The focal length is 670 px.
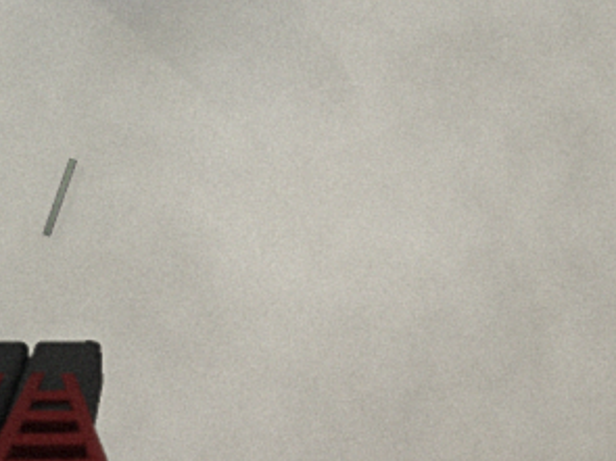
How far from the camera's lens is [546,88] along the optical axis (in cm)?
32.0

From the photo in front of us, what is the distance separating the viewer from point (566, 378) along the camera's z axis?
1.043 ft

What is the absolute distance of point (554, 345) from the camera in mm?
317

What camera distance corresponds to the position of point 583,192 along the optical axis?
0.32m

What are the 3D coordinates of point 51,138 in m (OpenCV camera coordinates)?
(-0.103, -0.037, 0.255)

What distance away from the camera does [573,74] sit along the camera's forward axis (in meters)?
0.32

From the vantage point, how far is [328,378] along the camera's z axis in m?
0.29

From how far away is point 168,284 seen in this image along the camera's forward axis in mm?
267

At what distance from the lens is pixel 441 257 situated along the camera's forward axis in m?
0.30

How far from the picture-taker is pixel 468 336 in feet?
1.00

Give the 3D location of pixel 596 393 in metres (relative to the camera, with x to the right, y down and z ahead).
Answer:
(0.124, 0.070, 0.322)

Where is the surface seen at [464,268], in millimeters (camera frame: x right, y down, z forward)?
(66, 16, 305)
